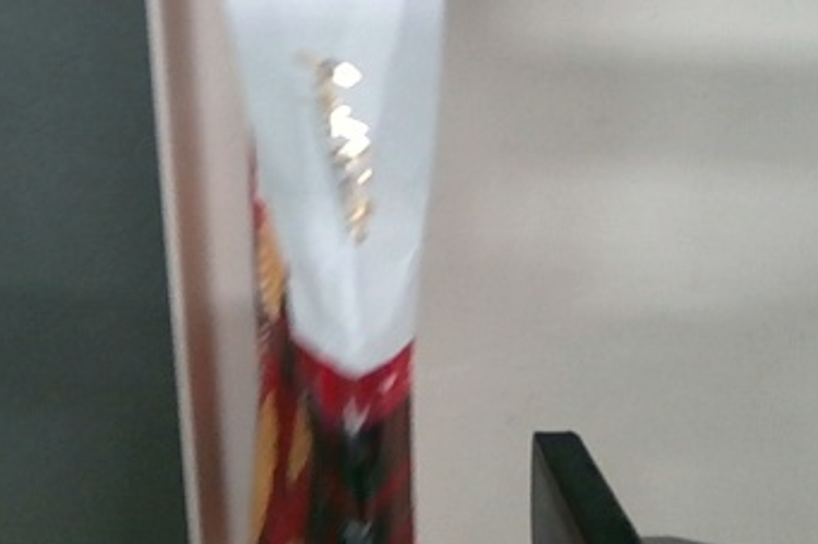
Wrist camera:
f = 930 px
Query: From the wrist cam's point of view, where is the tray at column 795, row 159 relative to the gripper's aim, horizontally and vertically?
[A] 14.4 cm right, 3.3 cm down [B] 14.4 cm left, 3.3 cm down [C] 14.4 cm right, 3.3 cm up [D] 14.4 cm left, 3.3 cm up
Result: C
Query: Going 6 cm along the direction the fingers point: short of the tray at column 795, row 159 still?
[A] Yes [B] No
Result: A
